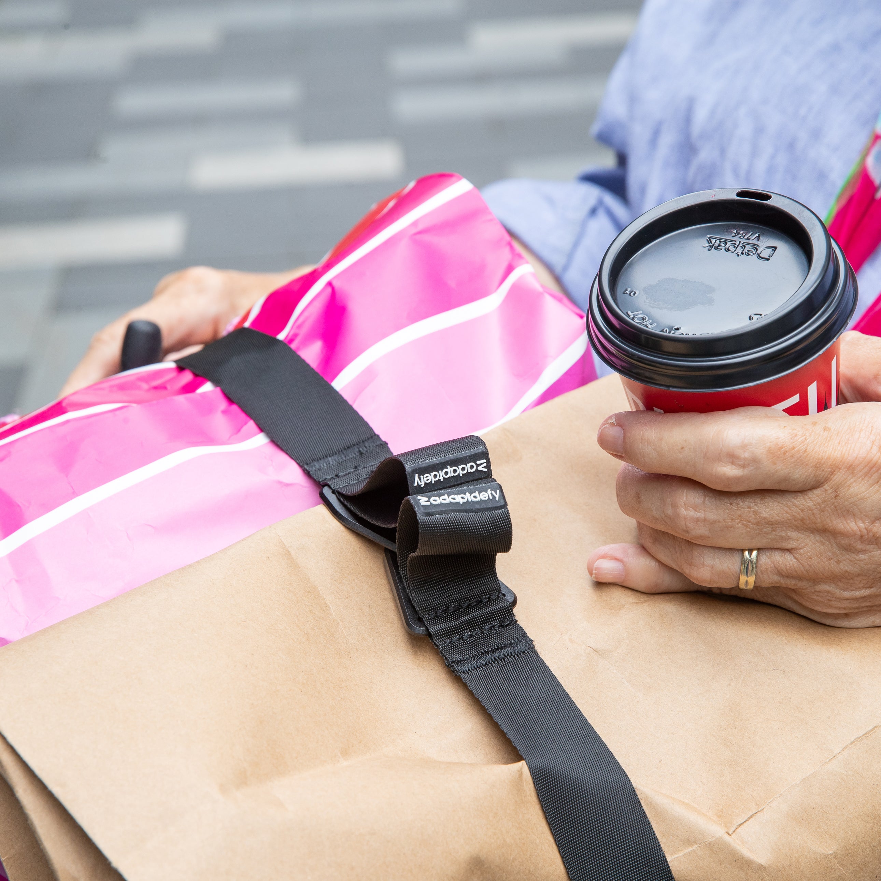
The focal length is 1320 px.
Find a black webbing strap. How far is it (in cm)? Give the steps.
Pixel: (292, 407)
Endpoints: (214, 342), (373, 470)
Apparent span = √((373 − 214)² + (470 − 342)²) = 204 px
Actual span ≈ 8.4 cm
Depth = focal length × actual span / apparent span = 1320 × 8.4 / 204 = 54.4 cm
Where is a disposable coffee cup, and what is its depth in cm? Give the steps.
Pixel: (725, 306)
Endpoints: (587, 311), (854, 303)
Apparent span = √((854 − 587)² + (311 − 303)²) = 267 px
Actual span ≈ 9.3 cm
Depth = focal length × actual span / apparent span = 1320 × 9.3 / 267 = 46.0 cm
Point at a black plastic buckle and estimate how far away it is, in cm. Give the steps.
Pixel: (406, 601)
Endpoints: (394, 592), (512, 608)
Apparent span = √((512 − 394)² + (608 − 592)²) = 119 px
Actual span ≈ 4.3 cm
Depth = focal length × actual span / apparent span = 1320 × 4.3 / 119 = 47.7 cm
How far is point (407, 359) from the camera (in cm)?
55.7
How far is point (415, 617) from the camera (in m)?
0.473
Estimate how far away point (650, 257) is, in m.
0.485
